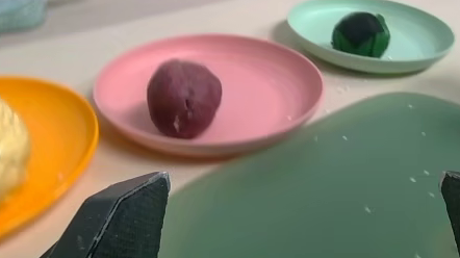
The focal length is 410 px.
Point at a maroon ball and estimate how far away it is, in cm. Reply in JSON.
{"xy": [182, 88], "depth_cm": 29.2}
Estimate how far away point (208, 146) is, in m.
0.285
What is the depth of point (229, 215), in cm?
25.3
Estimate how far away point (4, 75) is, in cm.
39.2
